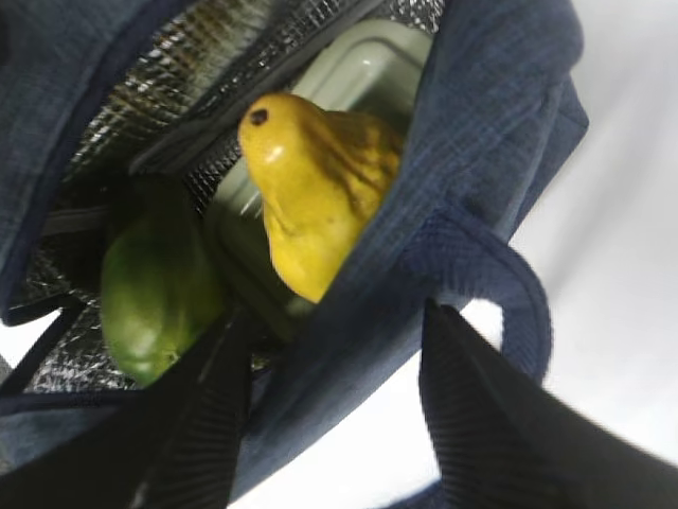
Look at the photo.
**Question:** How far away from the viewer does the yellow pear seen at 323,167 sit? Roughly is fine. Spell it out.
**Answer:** fifteen centimetres

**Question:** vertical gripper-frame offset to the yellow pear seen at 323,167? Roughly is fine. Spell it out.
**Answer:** up three centimetres

